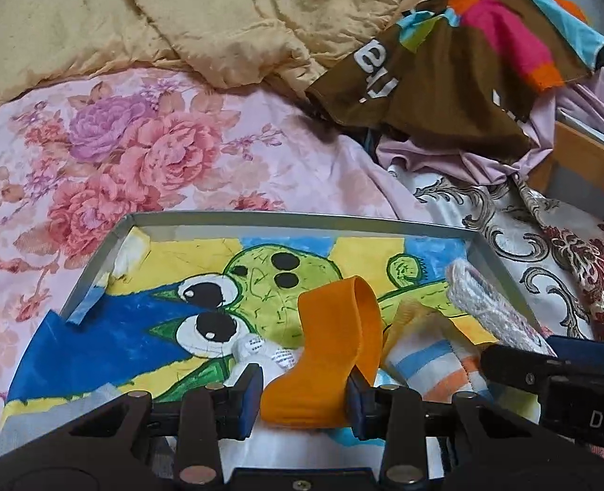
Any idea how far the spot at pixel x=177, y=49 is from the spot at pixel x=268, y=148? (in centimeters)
24.7 cm
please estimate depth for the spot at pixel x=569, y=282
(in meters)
0.256 m
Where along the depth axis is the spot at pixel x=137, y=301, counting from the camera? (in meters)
0.263 m
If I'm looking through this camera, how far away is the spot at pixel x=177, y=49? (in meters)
0.479 m
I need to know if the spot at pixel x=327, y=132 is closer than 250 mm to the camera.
no
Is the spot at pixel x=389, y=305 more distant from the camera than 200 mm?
yes
